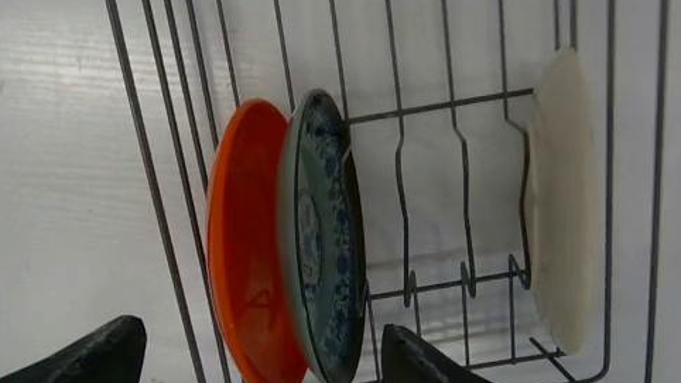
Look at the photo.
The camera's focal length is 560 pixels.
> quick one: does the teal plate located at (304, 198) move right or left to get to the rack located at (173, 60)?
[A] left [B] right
A
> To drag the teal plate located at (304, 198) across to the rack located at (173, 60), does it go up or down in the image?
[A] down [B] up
B
